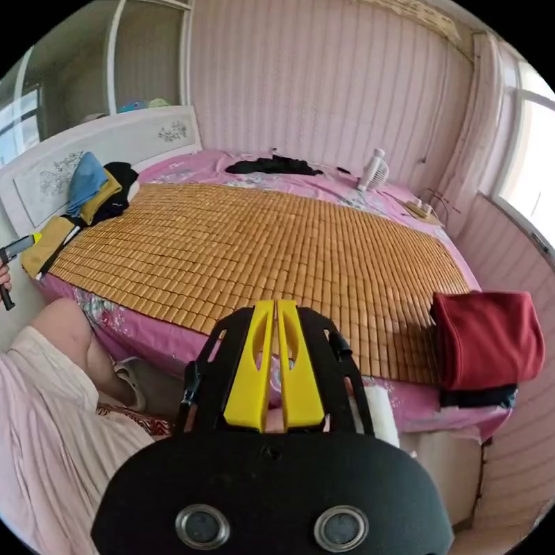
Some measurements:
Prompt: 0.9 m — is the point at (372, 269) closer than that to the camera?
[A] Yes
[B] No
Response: A

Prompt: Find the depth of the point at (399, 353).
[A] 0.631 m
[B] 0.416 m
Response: B

